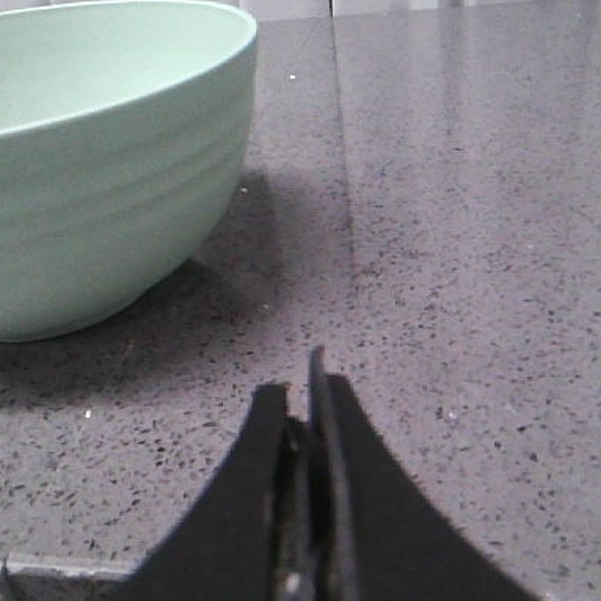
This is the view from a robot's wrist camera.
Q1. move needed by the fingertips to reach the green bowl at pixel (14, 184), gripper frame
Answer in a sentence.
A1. The hand-frame displacement from the fingertips to the green bowl at pixel (14, 184) is 7.9 centimetres to the left, 0.8 centimetres up and 10.4 centimetres forward.

